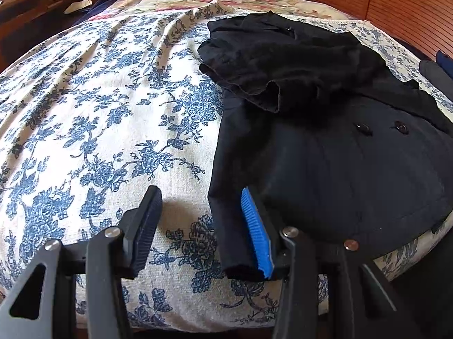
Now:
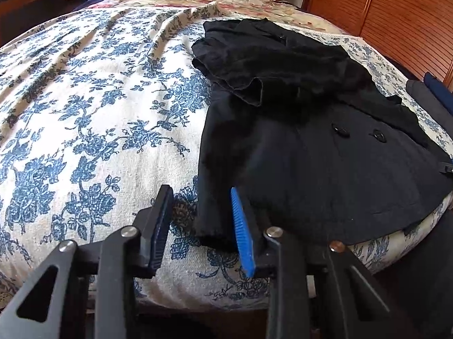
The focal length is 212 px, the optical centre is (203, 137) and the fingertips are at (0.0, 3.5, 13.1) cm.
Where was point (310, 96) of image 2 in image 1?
[328, 94]
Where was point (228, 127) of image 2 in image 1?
[244, 139]
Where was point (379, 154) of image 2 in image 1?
[402, 148]
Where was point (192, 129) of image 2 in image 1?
[206, 145]
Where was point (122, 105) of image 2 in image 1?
[129, 123]
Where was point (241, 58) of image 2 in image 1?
[252, 58]
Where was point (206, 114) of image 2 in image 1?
[219, 126]
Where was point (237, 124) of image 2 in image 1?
[252, 135]
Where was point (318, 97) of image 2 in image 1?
[336, 93]
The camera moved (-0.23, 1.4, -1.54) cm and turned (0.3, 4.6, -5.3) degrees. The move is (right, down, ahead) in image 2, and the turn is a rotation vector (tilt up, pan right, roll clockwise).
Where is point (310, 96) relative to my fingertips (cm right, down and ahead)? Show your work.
Same point in image 1: (328, 94)
Lens distortion: large, but it has little effect on this depth
With the camera's turn undone = (328, 94) rotated by (-0.3, -4.6, 5.3) degrees = (309, 107)
Parallax in y = 107 - 96 = 11 px
Pixels from centre = 107 - 137 = -30 px
Depth = (focal length · move down - pixels from centre · move ahead) / parallax = (212 · 1.4 - (-30) · (-1.54)) / 11 = (296.8 - 46.2) / 11 = 250.6 / 11 = 22.8 cm
Right of the camera ≈ 12.9 cm
Down from the camera ≈ -5.0 cm
From the fingertips = (right, down, depth) - fingertips = (12.9, -5.0, 22.8) - (0.0, 3.5, 13.1) = (12.9, -8.5, 9.7) cm
If I closed now, would that point be between the fingertips? no
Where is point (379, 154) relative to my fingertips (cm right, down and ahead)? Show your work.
Same point in image 1: (402, 148)
Lens distortion: too large to triangulate
Depth ≈ 19.3 cm
Right of the camera ≈ 21.6 cm
Down from the camera ≈ 2.1 cm
From the fingertips = (right, down, depth) - fingertips = (21.6, 2.1, 19.3) - (0.0, 3.5, 13.1) = (21.6, -1.4, 6.2) cm
If I closed now, would that point be between the fingertips? no
